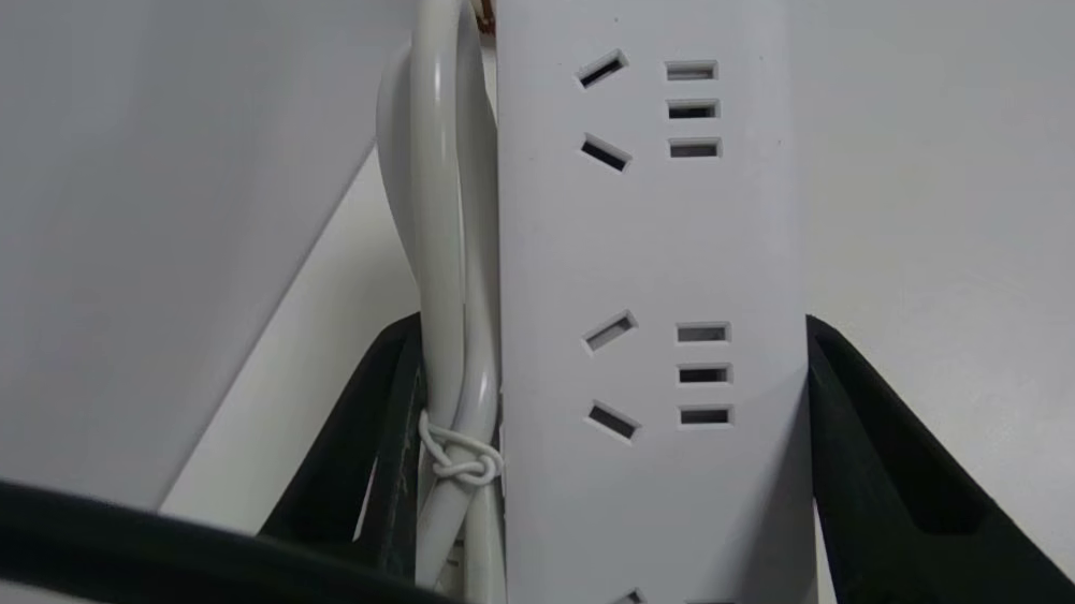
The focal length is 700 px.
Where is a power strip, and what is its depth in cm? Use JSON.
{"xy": [661, 535], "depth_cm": 10.3}
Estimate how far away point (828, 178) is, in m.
0.278
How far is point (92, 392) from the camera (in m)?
0.224
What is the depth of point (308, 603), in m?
0.061
